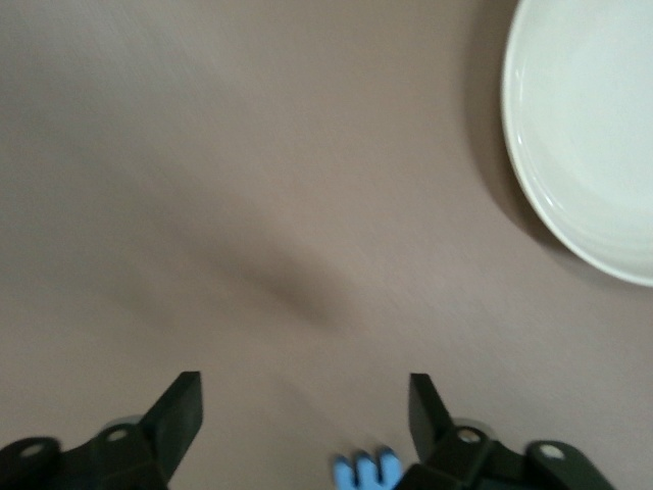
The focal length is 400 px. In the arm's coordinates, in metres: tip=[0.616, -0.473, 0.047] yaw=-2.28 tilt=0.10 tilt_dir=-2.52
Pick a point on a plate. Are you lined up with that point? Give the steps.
Plate: at (576, 84)
Going straight down, the gripper lands at: (301, 352)
Gap right in the picture: about 0.148 m
Gap up in the picture: about 0.140 m
Picture right, in the arm's axes = (cos(yaw), sin(yaw)) = (cos(-2.28), sin(-2.28)) = (-0.651, -0.759)
Picture up, in the arm's axes = (-sin(yaw), cos(yaw)) = (0.759, -0.651)
Move = gap right * picture right + gap up * picture up = 0.148 * (-0.651, -0.759) + 0.140 * (0.759, -0.651) = (0.010, -0.203) m
Goal = tip + move = (0.616, -0.473) + (0.010, -0.203) = (0.626, -0.676) m
Distance to move = sqrt(0.010^2 + (-0.203)^2) = 0.203 m
Lined up (within 0.02 m)? 0.203 >= 0.02, so no
